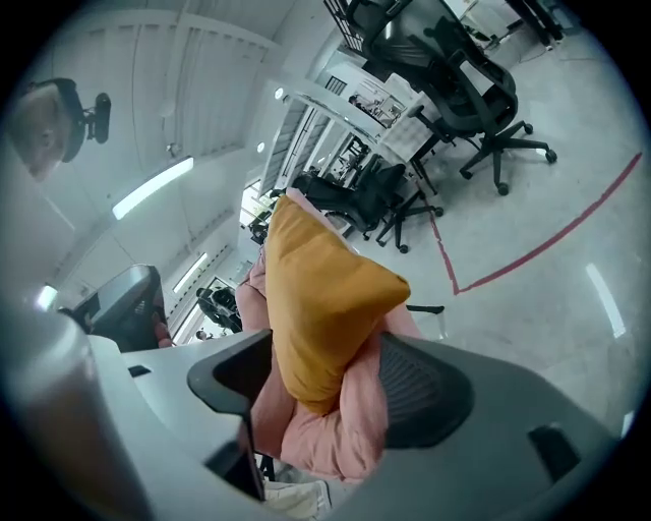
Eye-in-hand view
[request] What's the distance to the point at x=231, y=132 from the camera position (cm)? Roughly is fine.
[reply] ~203 centimeters
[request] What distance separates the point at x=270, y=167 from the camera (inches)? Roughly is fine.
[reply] ~90 inches
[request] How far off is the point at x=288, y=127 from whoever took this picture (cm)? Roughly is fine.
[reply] ~185 centimeters
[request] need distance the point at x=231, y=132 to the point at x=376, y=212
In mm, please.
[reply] ~2969 millimeters
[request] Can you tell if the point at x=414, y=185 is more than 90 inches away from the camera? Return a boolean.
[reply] false
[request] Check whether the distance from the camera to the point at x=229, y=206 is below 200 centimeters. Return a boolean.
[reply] false
